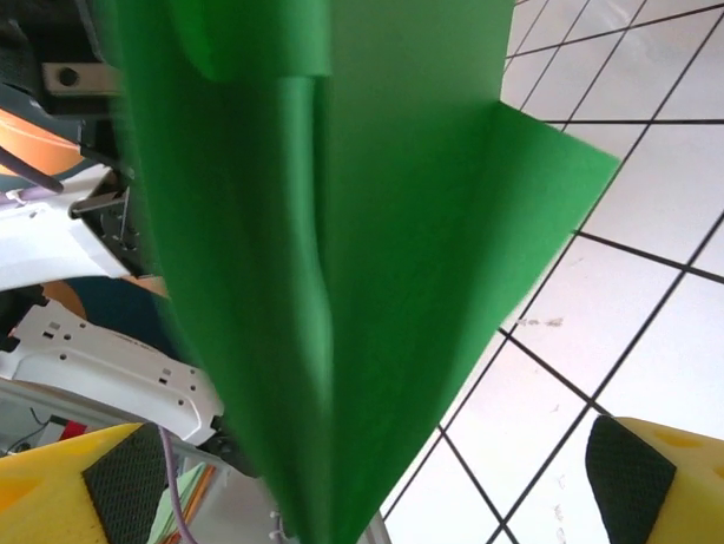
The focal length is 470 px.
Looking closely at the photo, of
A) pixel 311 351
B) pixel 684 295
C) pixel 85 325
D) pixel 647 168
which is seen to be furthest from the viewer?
pixel 85 325

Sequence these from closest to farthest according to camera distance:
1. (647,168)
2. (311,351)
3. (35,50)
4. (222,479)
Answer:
(311,351) → (35,50) → (647,168) → (222,479)

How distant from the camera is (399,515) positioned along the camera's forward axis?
39.9 cm

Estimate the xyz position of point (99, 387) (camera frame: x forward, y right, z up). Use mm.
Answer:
(416, -236, -104)

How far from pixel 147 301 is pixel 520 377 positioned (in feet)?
1.92

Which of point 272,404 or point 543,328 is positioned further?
point 543,328

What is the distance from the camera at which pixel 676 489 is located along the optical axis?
0.07m

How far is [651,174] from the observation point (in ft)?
1.10

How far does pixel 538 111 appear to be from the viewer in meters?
0.51

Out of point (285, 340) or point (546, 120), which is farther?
point (546, 120)

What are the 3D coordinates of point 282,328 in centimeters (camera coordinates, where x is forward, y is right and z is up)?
(7.8, -1.3, -1.0)

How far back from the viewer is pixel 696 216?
0.949 ft

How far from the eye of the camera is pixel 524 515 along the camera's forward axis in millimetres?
296

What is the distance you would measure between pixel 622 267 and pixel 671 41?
209mm

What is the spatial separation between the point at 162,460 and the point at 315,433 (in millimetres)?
37

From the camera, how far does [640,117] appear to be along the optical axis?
0.37 meters

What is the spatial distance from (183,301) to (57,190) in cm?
27.3

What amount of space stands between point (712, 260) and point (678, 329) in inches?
1.79

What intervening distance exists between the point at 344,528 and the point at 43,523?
47 mm

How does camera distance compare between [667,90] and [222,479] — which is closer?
[667,90]

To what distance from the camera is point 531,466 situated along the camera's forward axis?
30.9cm

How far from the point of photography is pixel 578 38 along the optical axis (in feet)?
1.65

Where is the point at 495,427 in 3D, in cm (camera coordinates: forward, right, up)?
(35.1, 10.1, -11.8)
